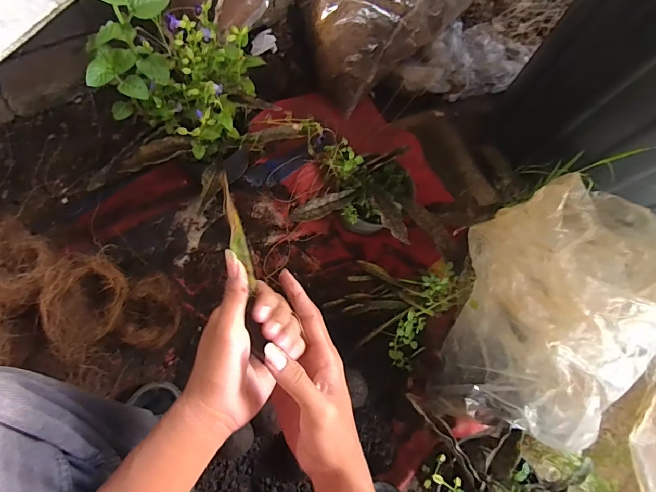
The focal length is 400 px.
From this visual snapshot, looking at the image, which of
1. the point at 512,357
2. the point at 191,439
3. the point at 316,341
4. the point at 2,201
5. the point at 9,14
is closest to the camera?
the point at 191,439

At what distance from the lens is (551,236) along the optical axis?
555 mm

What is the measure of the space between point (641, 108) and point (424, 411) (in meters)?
0.468

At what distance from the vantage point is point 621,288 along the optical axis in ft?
1.784

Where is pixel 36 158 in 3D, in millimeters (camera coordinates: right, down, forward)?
(-581, -175, 722)

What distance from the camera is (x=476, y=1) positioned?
3.292 ft

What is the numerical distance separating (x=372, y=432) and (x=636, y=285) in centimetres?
40.7

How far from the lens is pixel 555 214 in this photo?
0.548 m

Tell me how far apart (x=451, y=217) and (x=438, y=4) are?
42.9 centimetres

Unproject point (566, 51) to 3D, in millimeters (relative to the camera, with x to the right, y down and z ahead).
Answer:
(335, -279, 617)

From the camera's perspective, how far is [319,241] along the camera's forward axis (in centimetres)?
74.7

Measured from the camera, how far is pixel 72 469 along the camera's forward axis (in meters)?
0.293

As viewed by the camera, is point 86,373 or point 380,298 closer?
point 86,373

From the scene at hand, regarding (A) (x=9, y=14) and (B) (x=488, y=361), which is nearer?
(A) (x=9, y=14)

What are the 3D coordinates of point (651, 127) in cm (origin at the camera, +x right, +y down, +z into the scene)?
(38.9, -14.4, 54.1)

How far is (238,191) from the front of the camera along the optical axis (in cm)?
75.1

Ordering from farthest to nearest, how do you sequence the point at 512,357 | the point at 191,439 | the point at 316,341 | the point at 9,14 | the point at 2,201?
the point at 2,201
the point at 512,357
the point at 9,14
the point at 316,341
the point at 191,439

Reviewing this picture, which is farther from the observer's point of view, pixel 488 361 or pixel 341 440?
pixel 488 361

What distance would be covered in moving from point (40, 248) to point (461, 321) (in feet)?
2.136

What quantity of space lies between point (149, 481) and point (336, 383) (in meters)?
0.151

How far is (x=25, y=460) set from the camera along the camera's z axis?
10.42 inches

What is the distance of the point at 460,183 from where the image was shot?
0.848 metres

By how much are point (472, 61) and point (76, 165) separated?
2.849 ft
